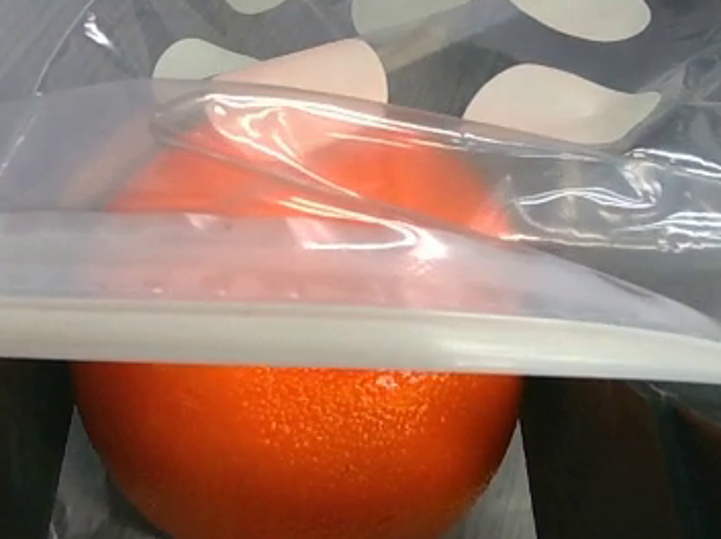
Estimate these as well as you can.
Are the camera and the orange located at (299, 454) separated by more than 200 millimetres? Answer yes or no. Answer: no
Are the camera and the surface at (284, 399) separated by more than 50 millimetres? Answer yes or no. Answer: yes
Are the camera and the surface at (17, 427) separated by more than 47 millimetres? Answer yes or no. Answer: yes
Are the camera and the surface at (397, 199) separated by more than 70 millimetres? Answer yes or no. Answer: yes
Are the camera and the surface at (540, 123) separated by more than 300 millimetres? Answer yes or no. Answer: no
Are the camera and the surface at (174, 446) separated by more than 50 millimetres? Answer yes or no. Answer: yes
